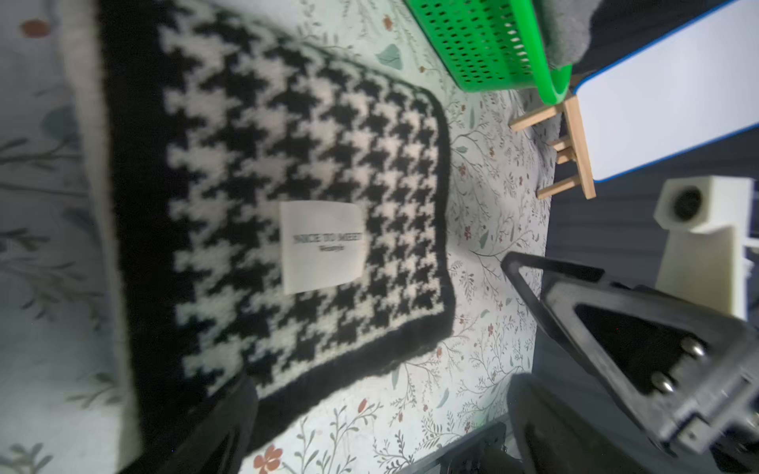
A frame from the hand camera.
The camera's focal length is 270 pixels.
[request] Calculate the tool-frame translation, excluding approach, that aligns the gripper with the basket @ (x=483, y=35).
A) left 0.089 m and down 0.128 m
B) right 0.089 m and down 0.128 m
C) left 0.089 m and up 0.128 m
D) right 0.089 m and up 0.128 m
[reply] D
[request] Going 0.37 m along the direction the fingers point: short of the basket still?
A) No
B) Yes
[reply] A
